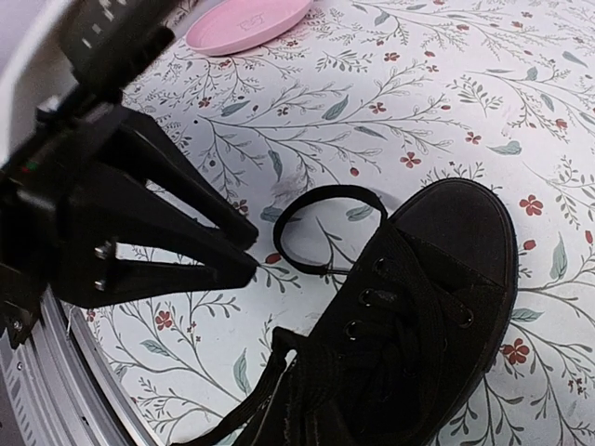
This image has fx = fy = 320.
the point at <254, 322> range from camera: 19.3 centimetres
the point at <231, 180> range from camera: 25.7 centimetres
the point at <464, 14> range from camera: 28.8 centimetres
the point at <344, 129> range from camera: 24.8 centimetres
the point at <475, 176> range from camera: 19.4 centimetres
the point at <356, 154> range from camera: 23.2 centimetres
